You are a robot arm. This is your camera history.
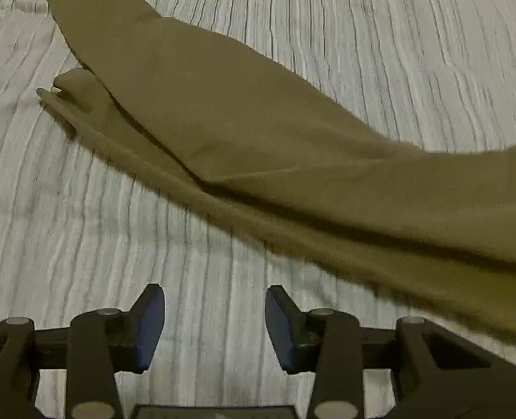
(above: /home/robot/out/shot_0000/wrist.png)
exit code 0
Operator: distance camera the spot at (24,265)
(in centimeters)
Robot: 32.9
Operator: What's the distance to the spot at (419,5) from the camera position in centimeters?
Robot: 46.9
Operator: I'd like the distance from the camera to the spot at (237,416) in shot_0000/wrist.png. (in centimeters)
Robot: 6.2
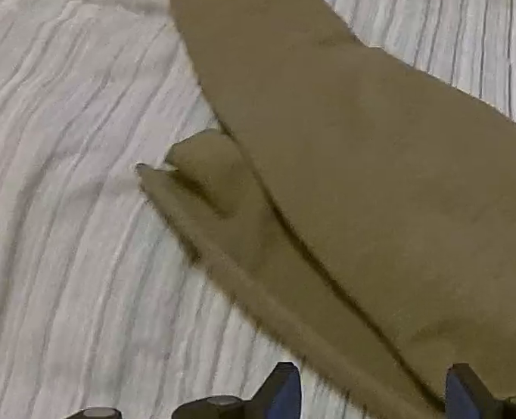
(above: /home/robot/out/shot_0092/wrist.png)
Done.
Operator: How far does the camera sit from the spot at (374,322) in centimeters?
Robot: 25.0
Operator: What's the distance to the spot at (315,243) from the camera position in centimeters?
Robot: 27.2
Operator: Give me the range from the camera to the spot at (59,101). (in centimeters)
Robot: 38.0
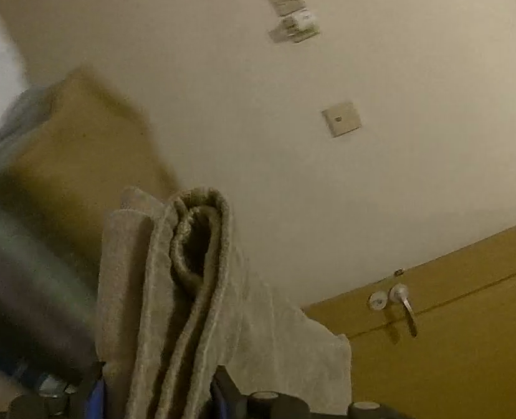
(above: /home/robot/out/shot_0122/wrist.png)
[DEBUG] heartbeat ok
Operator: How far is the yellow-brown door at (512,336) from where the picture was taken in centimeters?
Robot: 116.3
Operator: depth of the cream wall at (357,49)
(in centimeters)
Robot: 127.4
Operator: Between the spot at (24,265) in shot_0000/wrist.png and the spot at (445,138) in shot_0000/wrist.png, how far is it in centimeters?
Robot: 41.1
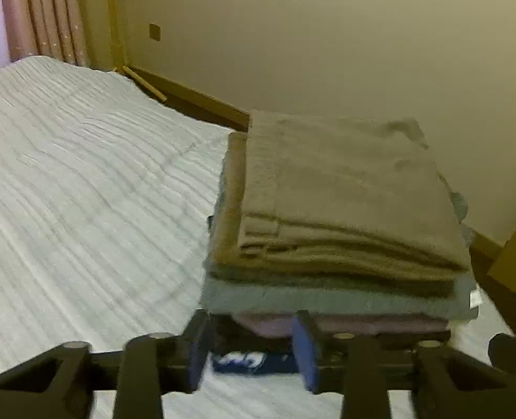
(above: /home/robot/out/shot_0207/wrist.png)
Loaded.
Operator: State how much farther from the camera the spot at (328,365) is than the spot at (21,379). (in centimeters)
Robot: 2.5
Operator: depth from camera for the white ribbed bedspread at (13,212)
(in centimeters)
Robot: 58.7
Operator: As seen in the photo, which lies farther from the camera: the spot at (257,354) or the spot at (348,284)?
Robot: spot at (257,354)
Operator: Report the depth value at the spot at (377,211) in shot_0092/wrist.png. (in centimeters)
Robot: 27.2
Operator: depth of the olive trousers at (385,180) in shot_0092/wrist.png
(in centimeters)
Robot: 28.4
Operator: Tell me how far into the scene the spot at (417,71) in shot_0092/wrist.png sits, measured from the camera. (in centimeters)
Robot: 33.2
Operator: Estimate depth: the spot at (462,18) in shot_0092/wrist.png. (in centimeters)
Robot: 37.2
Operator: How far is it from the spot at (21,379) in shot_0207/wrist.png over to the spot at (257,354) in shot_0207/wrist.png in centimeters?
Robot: 39.2
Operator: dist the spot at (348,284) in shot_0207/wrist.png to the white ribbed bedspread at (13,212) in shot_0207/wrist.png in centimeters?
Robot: 55.9
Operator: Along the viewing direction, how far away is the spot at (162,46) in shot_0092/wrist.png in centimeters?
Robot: 40.3
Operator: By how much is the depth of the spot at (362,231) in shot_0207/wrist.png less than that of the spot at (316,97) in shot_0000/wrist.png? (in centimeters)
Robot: 8.0
